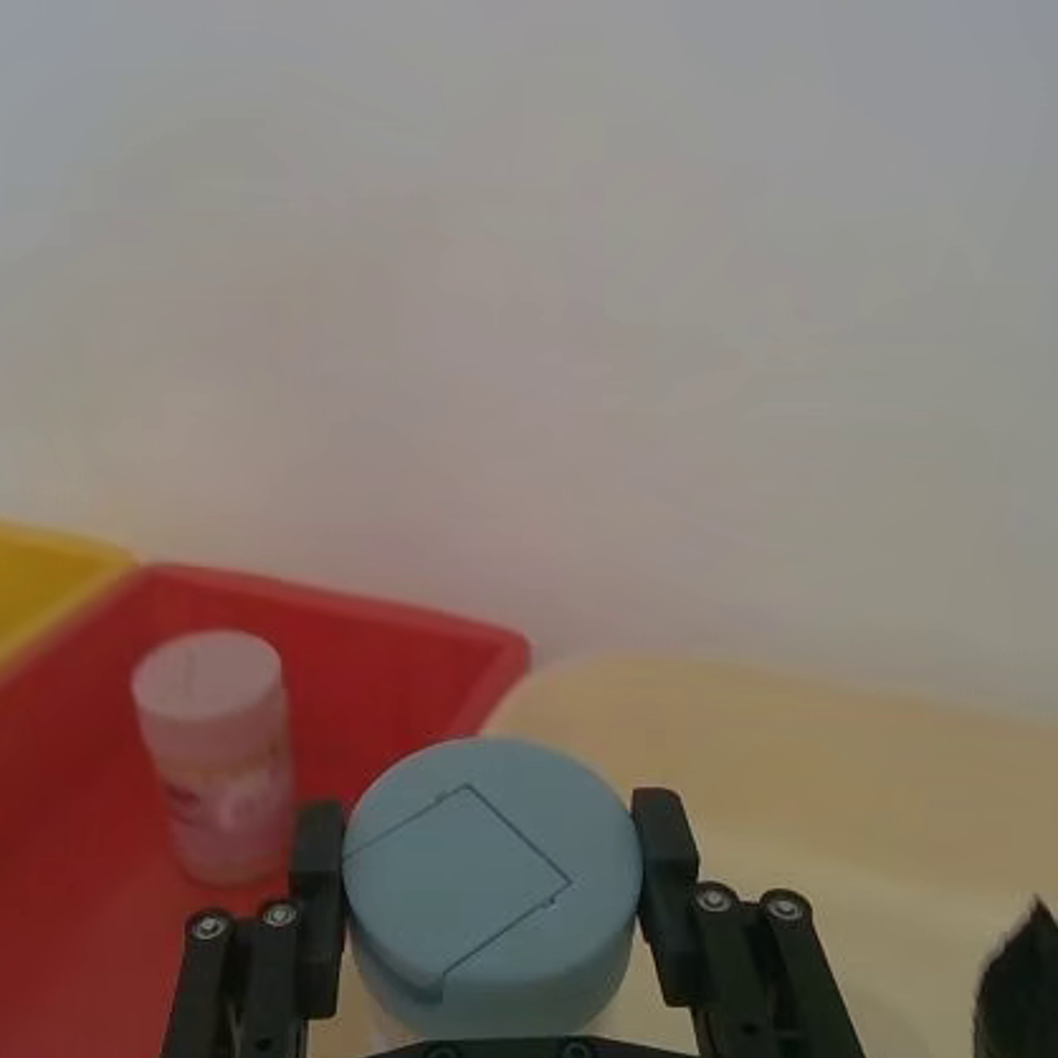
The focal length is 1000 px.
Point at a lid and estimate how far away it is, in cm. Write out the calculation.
Position in the image: (482, 887)
Opposite edges: (348, 893), (642, 880)
Span in the image = √((642 − 348)² + (893 − 880)²) = 294 px
Physical span ≈ 4.6 cm
Depth = focal length × physical span ÷ span in the image = 1000 × 4.6 ÷ 294 = 15.6 cm
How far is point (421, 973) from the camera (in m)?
0.15
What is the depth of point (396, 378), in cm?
42.4
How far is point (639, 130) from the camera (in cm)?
33.6
